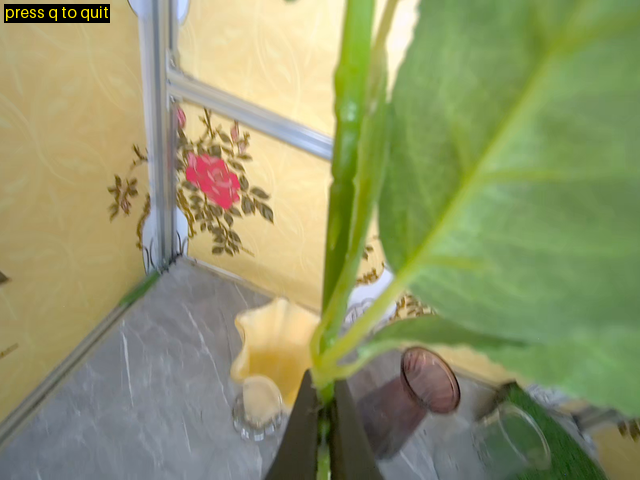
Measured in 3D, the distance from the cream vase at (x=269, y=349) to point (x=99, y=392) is 11.8 inches.
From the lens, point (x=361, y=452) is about 2.4 inches away.
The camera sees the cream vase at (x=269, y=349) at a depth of 17.2 inches.
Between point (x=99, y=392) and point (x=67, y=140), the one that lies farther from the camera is point (x=99, y=392).
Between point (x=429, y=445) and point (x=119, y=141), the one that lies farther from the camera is point (x=429, y=445).
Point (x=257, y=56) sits 17.1 inches from the camera.
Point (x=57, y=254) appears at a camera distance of 16.1 inches.
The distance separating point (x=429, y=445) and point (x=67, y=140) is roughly 31.4 inches.
